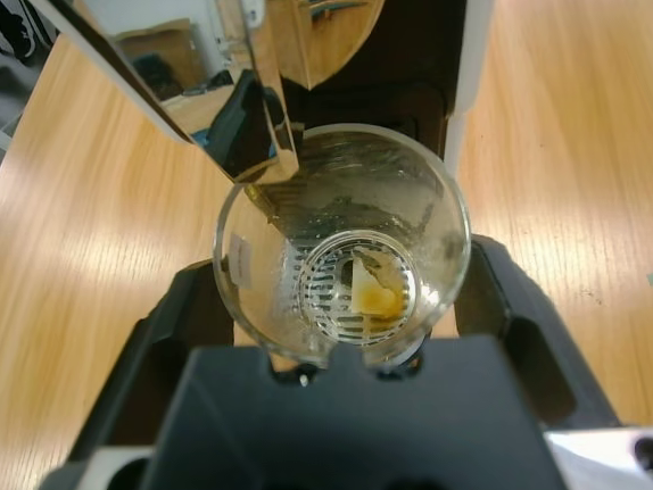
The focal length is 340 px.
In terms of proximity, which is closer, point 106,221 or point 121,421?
point 121,421

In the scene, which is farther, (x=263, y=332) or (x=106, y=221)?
(x=106, y=221)

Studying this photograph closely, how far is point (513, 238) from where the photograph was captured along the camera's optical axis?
7.69 inches

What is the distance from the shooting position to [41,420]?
22.7 centimetres

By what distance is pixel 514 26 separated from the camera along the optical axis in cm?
25.4

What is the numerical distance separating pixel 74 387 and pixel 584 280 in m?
0.328

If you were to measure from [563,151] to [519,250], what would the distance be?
7.2 cm

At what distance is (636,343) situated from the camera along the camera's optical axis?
15.9cm

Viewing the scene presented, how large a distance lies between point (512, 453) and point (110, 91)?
0.417 m

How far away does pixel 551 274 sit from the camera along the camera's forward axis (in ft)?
0.598

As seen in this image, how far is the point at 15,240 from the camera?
30.0 cm

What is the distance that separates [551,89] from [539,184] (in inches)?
2.89

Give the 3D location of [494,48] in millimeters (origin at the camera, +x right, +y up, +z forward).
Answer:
(122, 142, 251)

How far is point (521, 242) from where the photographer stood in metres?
0.193

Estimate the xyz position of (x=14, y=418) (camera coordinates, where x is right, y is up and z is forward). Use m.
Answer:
(-0.221, -0.123, 0.233)

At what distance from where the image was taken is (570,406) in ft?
0.185

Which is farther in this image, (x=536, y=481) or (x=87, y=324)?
(x=87, y=324)
